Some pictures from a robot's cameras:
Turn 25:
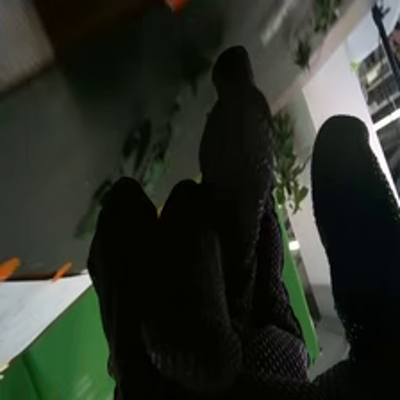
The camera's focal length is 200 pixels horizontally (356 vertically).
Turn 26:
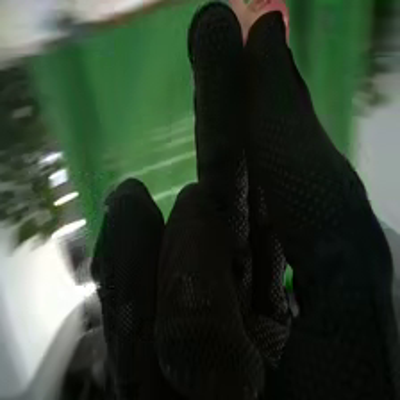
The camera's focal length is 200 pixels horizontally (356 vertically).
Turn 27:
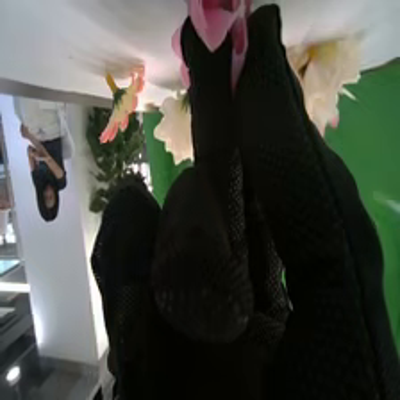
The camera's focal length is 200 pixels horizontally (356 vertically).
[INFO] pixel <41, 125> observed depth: 2140 millimetres
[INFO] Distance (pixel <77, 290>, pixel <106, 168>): 1027 millimetres
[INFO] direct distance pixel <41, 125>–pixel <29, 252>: 1314 millimetres
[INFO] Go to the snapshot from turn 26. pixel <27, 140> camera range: 2364 millimetres
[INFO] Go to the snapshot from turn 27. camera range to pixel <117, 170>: 2779 millimetres
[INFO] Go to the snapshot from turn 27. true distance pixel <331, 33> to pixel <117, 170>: 2936 millimetres
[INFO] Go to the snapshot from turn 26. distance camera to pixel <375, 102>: 2232 millimetres
